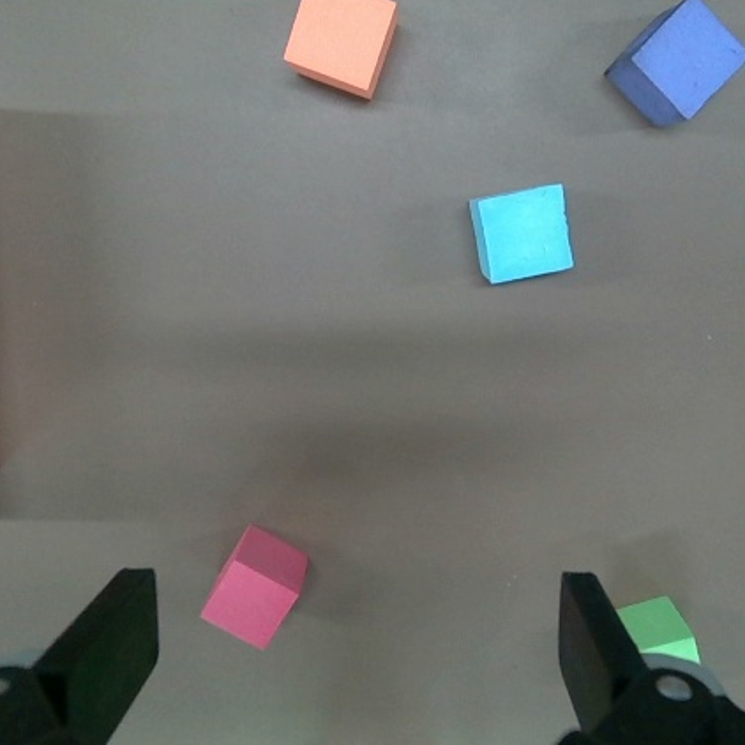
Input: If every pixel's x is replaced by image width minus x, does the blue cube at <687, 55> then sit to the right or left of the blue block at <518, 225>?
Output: left
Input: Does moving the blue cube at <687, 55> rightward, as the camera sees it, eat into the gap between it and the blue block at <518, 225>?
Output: no
